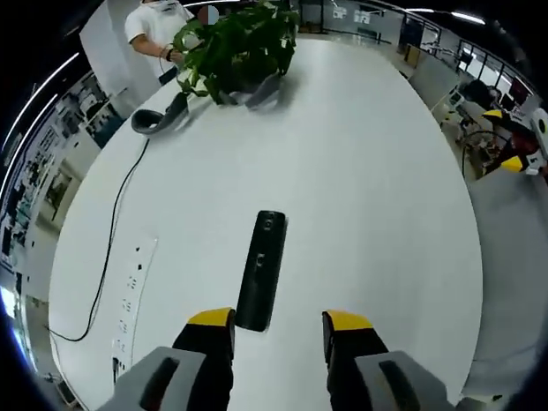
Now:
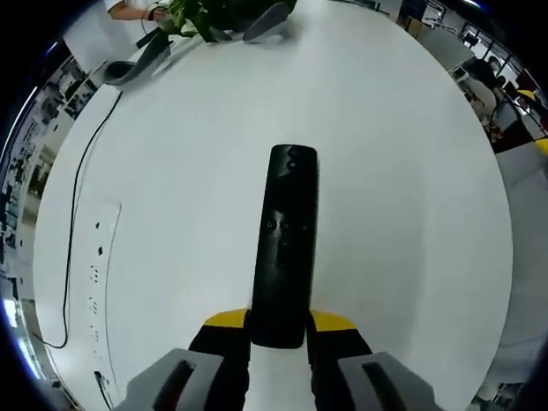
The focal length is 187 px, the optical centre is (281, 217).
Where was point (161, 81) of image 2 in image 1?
[183, 139]
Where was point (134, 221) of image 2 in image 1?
[169, 250]
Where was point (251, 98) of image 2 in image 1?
[250, 168]
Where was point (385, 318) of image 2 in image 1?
hidden
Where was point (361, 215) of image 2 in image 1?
[315, 253]
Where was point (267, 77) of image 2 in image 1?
[262, 148]
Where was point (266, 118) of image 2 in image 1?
[259, 186]
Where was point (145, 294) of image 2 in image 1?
[174, 297]
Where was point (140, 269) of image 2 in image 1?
[172, 281]
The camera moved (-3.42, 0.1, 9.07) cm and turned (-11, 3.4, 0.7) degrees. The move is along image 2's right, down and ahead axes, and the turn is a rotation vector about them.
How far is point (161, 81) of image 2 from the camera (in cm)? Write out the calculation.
In image 1: (183, 139)
Lens distortion: too large to triangulate
Depth: about 20.6 cm
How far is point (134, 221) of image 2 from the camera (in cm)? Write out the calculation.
In image 1: (169, 250)
Lens distortion: too large to triangulate
Depth: about 14.3 cm
